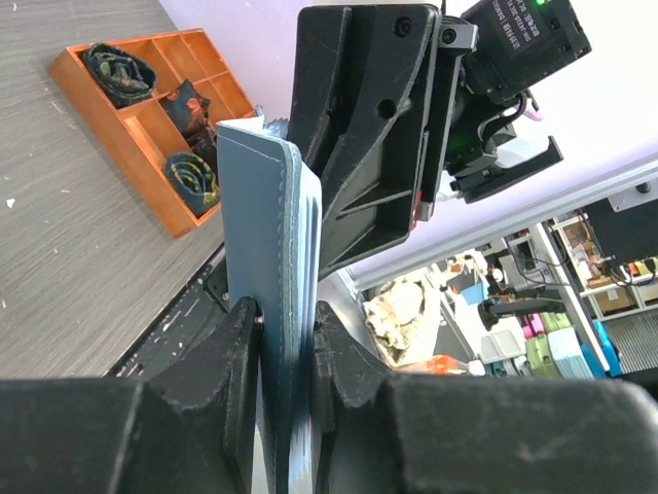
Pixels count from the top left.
Estimate how far from the lens the dark blue cover at pixel (264, 215) is. -> 11.4cm.
Say which is more distant from the camera: the spot at pixel (202, 65) or the spot at pixel (214, 365). -> The spot at pixel (202, 65).
Checking: how far is the spot at pixel (94, 84) from my camera right now? -> 50.5cm.
How far do you reckon the dark blue cover at pixel (264, 215) is from the spot at pixel (94, 84)? -> 50.7cm.
Find the real distance, not the image one, between the spot at pixel (518, 217) and the spot at pixel (214, 365). -> 86.5cm.
